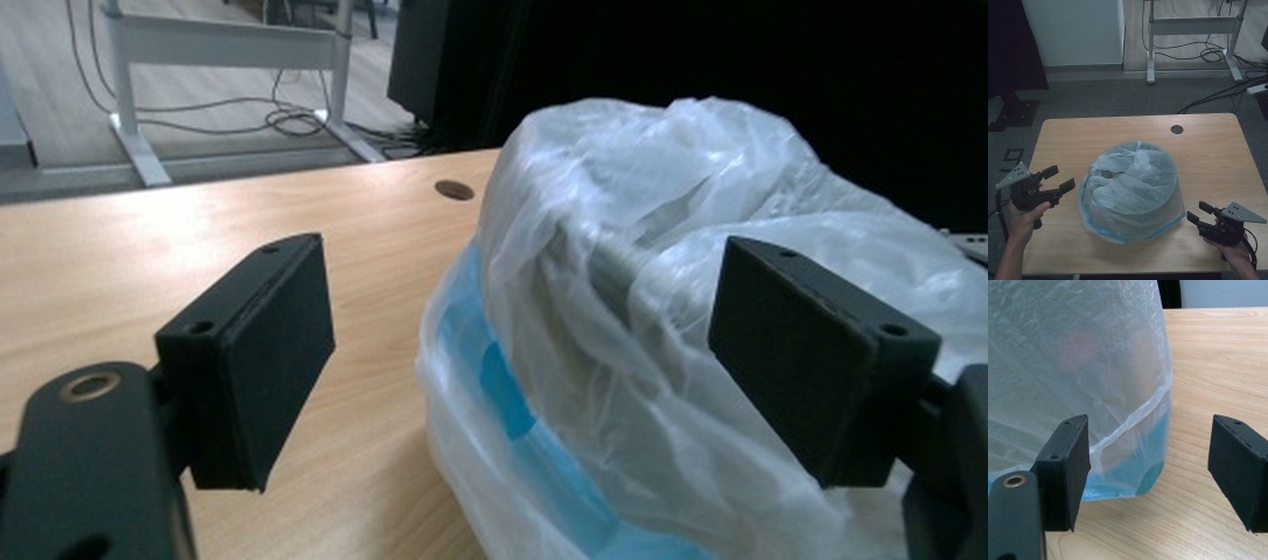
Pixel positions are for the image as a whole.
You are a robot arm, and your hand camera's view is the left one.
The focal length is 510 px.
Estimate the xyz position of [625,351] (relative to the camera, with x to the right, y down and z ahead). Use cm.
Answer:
(4.0, 2.1, 15.2)

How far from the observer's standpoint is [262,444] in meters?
0.08

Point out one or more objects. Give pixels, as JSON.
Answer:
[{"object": "bag", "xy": [651, 234]}]

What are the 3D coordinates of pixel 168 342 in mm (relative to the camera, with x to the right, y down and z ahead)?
(-45, 9, 70)

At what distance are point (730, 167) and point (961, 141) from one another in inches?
45.49

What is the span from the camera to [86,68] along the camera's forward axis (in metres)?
1.97

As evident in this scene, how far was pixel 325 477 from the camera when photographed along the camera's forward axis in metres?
0.28

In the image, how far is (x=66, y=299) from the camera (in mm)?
330

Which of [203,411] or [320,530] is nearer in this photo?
[203,411]

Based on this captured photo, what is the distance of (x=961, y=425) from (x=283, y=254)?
0.342 ft

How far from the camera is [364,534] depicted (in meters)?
0.26

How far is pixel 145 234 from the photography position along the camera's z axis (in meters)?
0.40

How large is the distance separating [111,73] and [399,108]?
46.61 inches

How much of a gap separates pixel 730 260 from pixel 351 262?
38.3 cm

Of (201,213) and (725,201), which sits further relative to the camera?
(201,213)

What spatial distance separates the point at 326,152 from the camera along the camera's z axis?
1960 mm

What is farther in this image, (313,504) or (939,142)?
(939,142)

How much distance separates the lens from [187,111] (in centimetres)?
194.0
